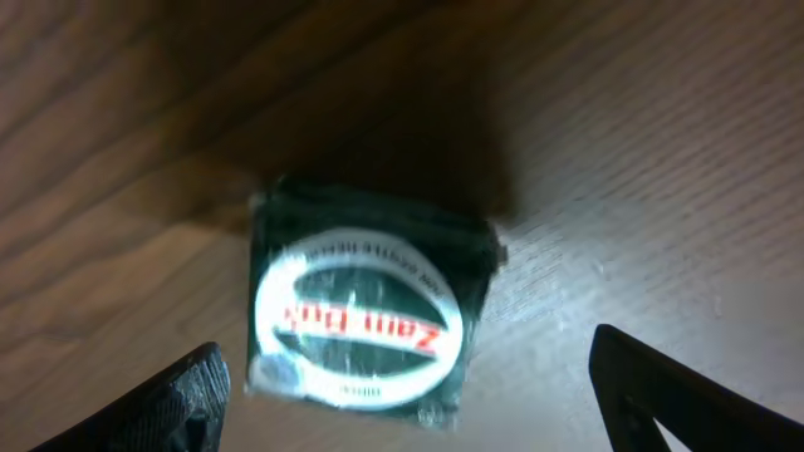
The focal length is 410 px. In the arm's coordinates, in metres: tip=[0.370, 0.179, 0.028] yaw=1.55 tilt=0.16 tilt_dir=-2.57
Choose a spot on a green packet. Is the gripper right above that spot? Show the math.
Green packet: at (374, 264)
Going straight down, the gripper lands at: (401, 345)
Gap right in the image: about -0.006 m
Gap up in the image: about 0.023 m
Image right, in the arm's axes = (cos(yaw), sin(yaw)) = (cos(1.55), sin(1.55)) = (0.021, 1.000)
Image up, in the arm's axes = (-sin(yaw), cos(yaw)) = (-1.000, 0.021)
Move = gap right * image right + gap up * image up = -0.006 * (0.021, 1.000) + 0.023 * (-1.000, 0.021) = (-0.023, -0.006) m
Target = tip + move = (0.370, 0.179) + (-0.023, -0.006) = (0.347, 0.173) m
Distance to move = sqrt((-0.023)^2 + (-0.006)^2) = 0.024 m
Lined up (within 0.02 m)? 0.024 >= 0.02, so no
